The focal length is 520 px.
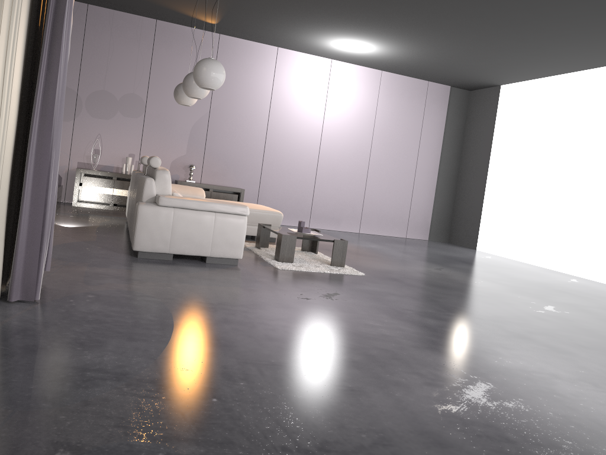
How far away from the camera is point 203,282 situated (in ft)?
12.3

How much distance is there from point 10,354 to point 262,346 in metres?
1.06

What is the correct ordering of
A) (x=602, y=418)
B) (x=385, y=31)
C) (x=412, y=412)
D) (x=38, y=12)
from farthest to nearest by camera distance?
(x=385, y=31), (x=38, y=12), (x=602, y=418), (x=412, y=412)

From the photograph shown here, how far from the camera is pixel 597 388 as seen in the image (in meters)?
2.59

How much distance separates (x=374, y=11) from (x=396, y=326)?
448 cm

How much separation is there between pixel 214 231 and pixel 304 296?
1.15m

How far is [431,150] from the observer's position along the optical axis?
396 inches

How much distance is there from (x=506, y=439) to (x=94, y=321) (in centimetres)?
189

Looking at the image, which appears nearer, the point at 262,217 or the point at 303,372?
the point at 303,372

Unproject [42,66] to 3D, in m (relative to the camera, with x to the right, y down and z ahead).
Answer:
(-1.29, -0.67, 2.60)

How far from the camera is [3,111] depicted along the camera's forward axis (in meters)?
2.36

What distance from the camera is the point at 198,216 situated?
4446mm

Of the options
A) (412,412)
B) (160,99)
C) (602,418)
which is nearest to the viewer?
(412,412)

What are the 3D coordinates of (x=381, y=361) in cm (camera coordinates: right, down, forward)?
(38, 78, 255)

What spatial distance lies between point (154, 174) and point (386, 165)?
584 centimetres

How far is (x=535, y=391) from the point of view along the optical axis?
241cm

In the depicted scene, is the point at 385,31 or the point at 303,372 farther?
the point at 385,31

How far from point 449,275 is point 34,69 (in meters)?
4.50

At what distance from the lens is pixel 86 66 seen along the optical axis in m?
7.91

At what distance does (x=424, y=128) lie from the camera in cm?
995

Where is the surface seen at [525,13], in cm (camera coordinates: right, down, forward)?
(249, -210, 586)

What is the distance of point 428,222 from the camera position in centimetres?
1016
